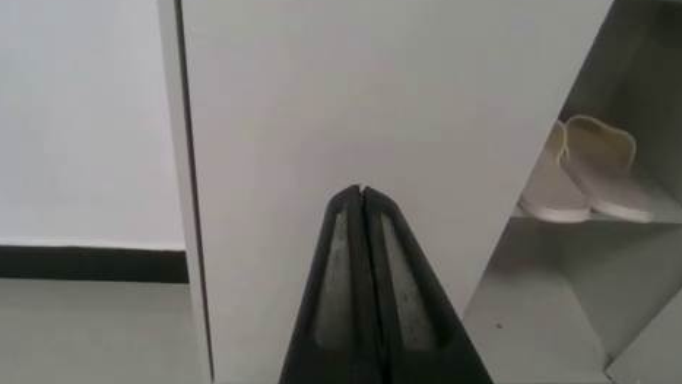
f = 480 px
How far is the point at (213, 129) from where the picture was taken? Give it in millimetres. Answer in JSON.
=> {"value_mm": 306}
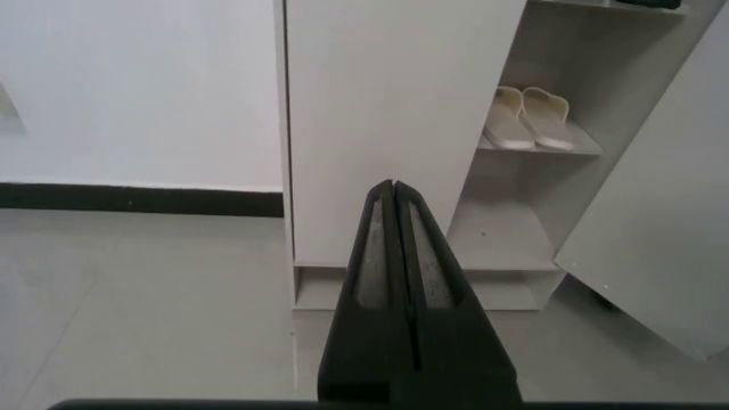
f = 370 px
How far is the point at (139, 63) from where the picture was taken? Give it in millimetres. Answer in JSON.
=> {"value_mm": 670}
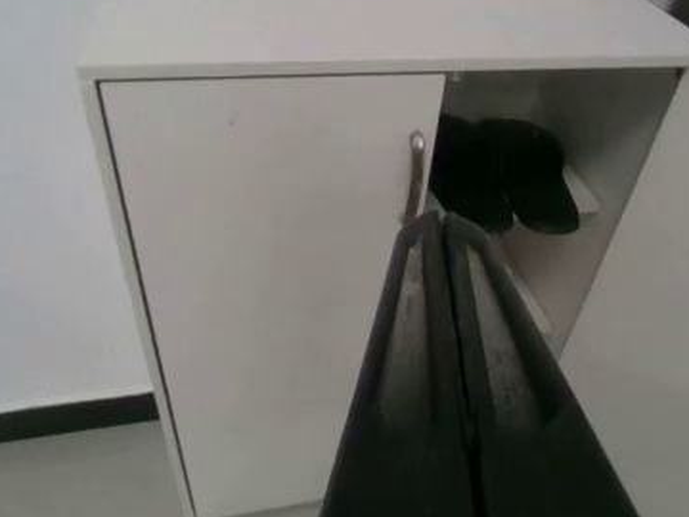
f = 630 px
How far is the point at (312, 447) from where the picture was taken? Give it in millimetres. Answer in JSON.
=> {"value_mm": 785}
